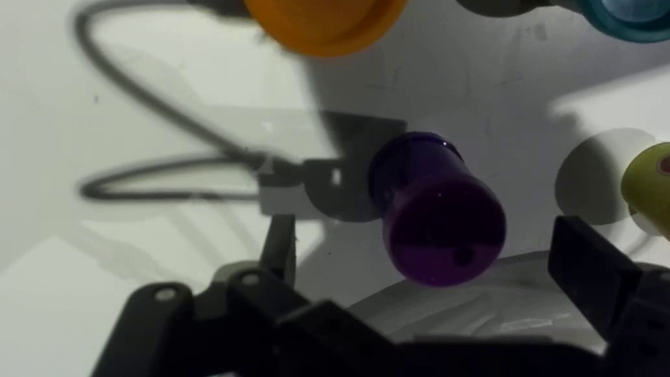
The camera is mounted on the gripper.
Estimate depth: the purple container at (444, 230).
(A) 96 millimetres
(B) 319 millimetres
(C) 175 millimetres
(C)
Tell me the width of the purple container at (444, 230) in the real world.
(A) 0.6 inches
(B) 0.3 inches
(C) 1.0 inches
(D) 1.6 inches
(D)
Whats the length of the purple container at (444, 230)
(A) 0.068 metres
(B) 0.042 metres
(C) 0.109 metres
(A)
